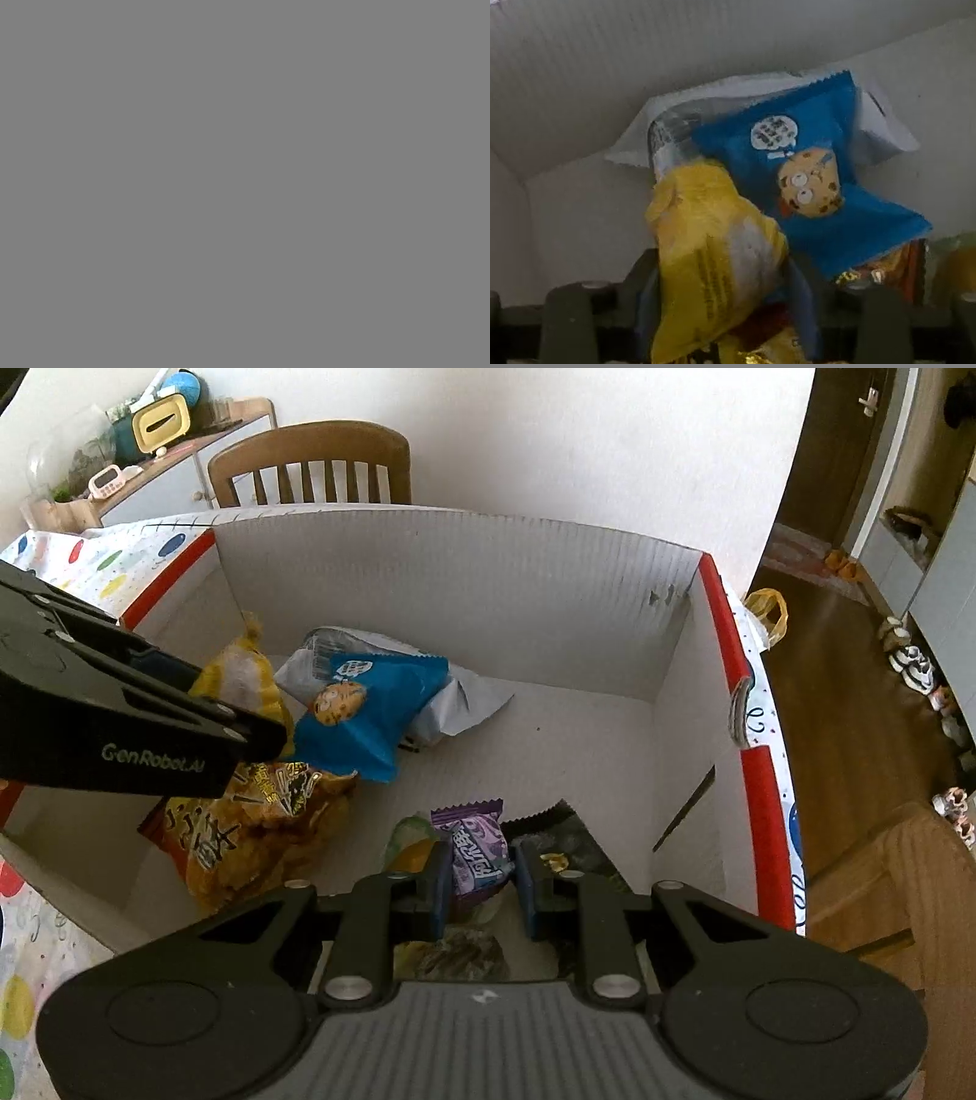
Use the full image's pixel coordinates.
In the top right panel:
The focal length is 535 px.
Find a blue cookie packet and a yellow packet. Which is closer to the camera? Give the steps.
Blue cookie packet: pixel (804, 167), depth ≈ 17.6 cm
Yellow packet: pixel (713, 251), depth ≈ 13.1 cm
Comparison: 13.1 < 17.6
Closer to the camera: yellow packet
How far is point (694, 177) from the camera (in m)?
0.15
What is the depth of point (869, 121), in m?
0.21
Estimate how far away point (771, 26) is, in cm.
22.3
